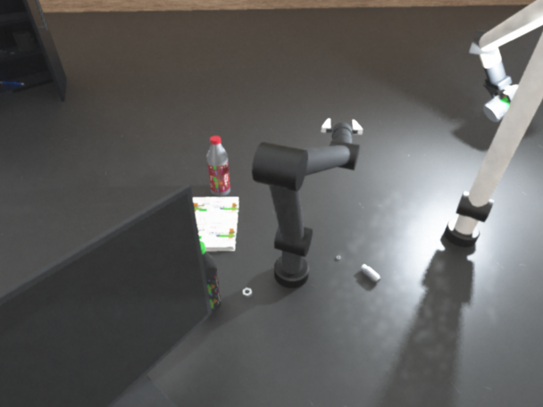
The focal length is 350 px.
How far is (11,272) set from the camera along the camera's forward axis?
87.4cm

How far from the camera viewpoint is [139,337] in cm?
54.3

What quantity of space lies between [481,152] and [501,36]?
57.8 centimetres

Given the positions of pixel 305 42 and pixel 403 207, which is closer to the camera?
pixel 403 207

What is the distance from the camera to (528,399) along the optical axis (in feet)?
2.143

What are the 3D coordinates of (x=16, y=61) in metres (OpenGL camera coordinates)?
(-1.373, 0.767, -1.879)

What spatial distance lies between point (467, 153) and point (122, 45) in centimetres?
235.0

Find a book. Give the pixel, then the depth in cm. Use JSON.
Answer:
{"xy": [217, 221], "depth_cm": 100.6}

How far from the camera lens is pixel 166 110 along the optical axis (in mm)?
1641

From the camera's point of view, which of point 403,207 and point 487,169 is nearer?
point 487,169

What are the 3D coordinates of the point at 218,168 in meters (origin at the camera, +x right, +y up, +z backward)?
(-0.162, 0.107, -1.061)

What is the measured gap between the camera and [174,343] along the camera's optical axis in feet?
2.056

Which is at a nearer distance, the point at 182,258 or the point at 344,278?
the point at 182,258

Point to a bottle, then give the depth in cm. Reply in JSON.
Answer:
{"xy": [218, 168], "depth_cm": 106.1}

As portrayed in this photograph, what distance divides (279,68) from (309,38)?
2.431 feet

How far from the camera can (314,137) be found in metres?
1.448

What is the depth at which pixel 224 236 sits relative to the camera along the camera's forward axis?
3.152 ft

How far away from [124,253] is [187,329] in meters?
0.258

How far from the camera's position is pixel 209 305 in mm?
671
